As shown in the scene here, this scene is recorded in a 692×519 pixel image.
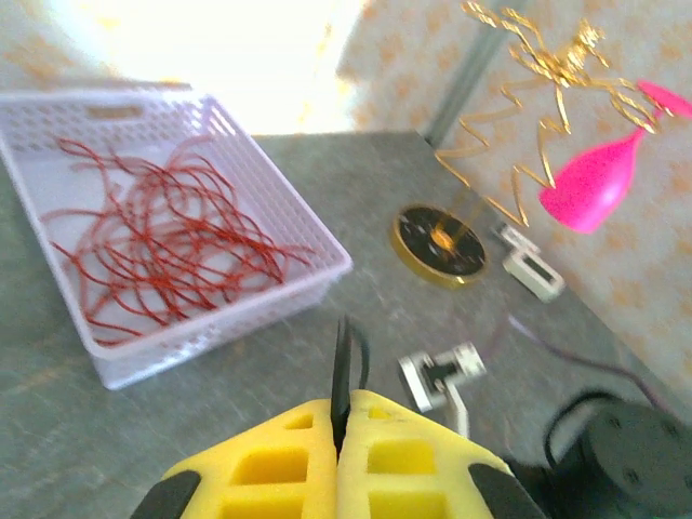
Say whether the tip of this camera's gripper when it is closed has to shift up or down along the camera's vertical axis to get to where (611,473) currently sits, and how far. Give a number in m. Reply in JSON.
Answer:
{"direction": "down", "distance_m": 0.068}

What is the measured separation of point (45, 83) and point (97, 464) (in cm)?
43.0

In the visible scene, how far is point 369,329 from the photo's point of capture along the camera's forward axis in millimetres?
504

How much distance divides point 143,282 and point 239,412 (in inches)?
6.52

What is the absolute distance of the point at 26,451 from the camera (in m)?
0.314

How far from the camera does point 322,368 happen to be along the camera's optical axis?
0.448 meters

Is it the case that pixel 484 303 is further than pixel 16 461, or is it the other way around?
pixel 484 303

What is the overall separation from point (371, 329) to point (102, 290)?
0.290 m

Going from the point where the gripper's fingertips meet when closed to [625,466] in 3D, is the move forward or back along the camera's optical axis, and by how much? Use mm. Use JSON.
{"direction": "forward", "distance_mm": 111}

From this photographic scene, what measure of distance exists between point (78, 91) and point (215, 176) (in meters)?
0.188

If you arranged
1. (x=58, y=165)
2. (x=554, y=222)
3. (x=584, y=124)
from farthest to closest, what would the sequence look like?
(x=554, y=222) > (x=584, y=124) > (x=58, y=165)

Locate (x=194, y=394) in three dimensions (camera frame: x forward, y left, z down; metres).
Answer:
(0.384, 0.133, 0.121)

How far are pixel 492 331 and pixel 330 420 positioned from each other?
0.542 metres

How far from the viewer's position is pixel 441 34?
743 millimetres

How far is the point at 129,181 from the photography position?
0.521 metres

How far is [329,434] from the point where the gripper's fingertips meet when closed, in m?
0.021

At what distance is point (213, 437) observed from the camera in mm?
366

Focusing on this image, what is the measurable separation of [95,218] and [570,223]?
1.862 feet

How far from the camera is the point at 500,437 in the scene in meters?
0.467

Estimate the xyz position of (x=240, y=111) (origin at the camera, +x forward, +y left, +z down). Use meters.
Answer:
(0.657, 0.155, -0.230)

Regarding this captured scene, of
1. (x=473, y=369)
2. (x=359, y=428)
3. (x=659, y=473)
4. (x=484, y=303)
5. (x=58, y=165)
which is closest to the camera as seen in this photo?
(x=359, y=428)

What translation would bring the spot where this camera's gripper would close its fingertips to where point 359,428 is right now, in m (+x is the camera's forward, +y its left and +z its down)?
(-0.019, -0.002, -0.005)

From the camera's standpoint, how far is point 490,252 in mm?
699

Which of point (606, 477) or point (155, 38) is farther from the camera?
point (155, 38)

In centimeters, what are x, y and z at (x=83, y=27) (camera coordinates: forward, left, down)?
(47.1, 28.8, -26.1)

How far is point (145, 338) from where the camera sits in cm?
31.6

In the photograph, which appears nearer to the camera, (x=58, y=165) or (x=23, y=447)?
(x=23, y=447)
